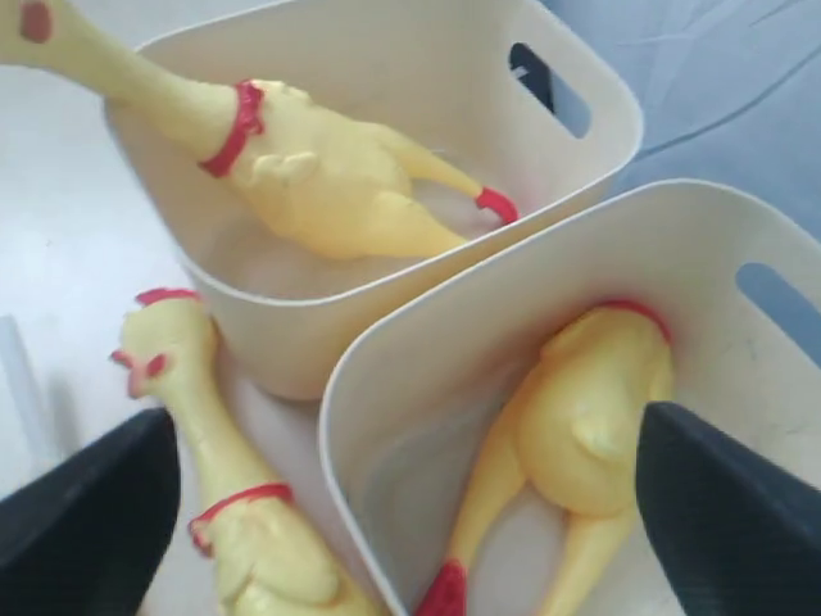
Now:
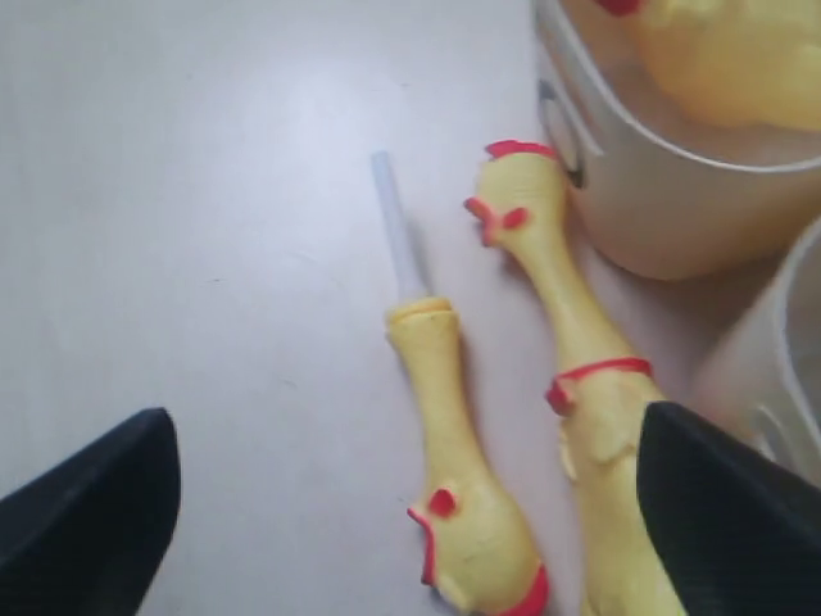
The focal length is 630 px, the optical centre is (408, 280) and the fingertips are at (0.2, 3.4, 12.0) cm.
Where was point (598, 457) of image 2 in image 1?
[226, 596]
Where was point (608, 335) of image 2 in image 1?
[245, 467]
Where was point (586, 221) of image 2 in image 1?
[234, 354]
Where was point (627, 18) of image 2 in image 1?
[224, 179]
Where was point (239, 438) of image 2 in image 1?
out of view
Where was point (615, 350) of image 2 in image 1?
[248, 482]
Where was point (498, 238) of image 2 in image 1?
[142, 387]
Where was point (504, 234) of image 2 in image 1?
[148, 383]
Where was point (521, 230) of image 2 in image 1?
[164, 376]
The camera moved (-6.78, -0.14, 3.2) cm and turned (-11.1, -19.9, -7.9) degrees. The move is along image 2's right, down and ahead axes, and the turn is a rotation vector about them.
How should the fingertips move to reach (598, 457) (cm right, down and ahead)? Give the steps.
In image 1: (226, 596)
Lens distortion: small
With the camera's turn undone = (226, 596) rotated by (11.1, 19.9, 7.9) degrees = (425, 434)
Shift in x = 425 - 598 = -173 px
Pixels from centre = 425 - 408 = 17 px
Depth = (focal length * move right - pixels from centre * move ahead) / shift = (630 * (-6.78) - 17 * 3.2) / (-173) = (-4271.4 - 54.4) / (-173) = -4325.8 / (-173) = 25.0 cm
Right of the camera = (x - centre x) * depth / focal length = (598 - 408) * 25.0 / 630 = 7.5 cm
Down from the camera = (y - centre y) * depth / focal length = (457 - 280) * 25.0 / 630 = 7.0 cm
From the fingertips = (right, down, depth) - fingertips = (7.5, 7.0, 25.0) - (0.2, 3.4, 12.0) = (7.3, 3.6, 13.0) cm
Would closing now pinch that exact spot? no
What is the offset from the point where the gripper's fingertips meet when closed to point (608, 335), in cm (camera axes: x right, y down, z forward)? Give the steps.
In image 1: (245, 467)
Lens distortion: small
With the camera's turn undone = (245, 467) rotated by (11.1, 19.9, 7.9) degrees = (455, 328)
Shift in x = 455 - 608 = -153 px
Pixels from centre = 455 - 408 = 47 px
Depth = (focal length * move right - pixels from centre * move ahead) / shift = (630 * (-6.78) - 47 * 3.2) / (-153) = (-4271.4 - 150.4) / (-153) = -4421.8 / (-153) = 28.9 cm
Right of the camera = (x - centre x) * depth / focal length = (608 - 408) * 28.9 / 630 = 9.2 cm
Down from the camera = (y - centre y) * depth / focal length = (335 - 280) * 28.9 / 630 = 2.5 cm
From the fingertips = (right, down, depth) - fingertips = (9.2, 2.5, 28.9) - (0.2, 3.4, 12.0) = (9.0, -0.9, 16.9) cm
Would closing now pinch that exact spot? no
